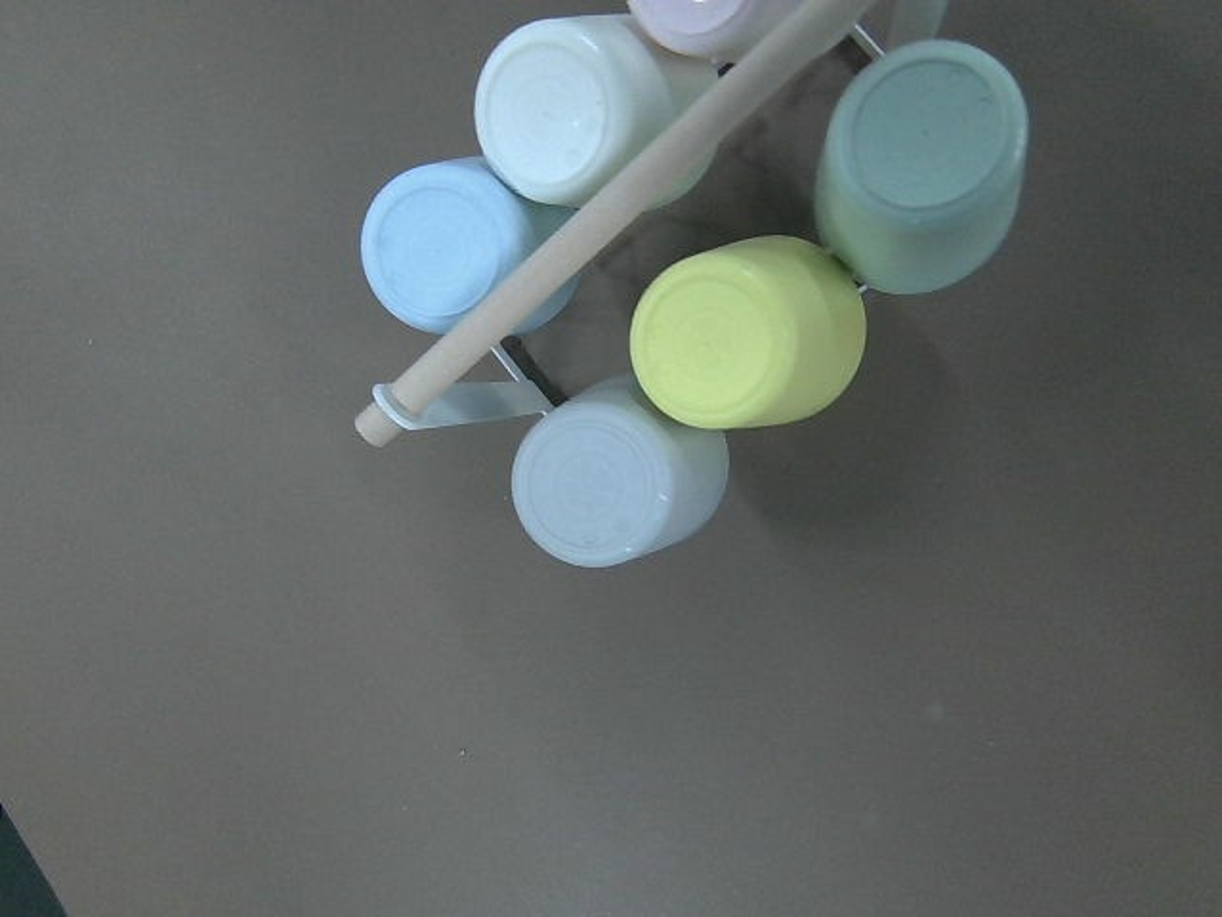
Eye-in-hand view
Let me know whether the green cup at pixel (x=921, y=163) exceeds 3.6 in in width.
no

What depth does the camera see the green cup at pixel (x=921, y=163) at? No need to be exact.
Maybe 26 cm.

